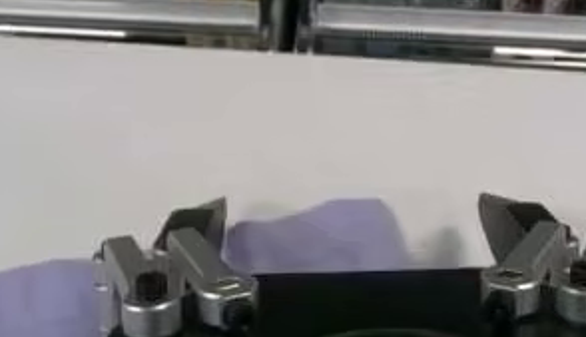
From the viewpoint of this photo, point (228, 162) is 25.6 cm away.
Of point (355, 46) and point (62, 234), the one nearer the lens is point (62, 234).
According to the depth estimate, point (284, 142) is 26.4 cm from the camera.
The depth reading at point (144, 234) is 23.3 cm.
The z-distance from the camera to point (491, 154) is 25.6 cm.
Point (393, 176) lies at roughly 24.9 cm from the camera.
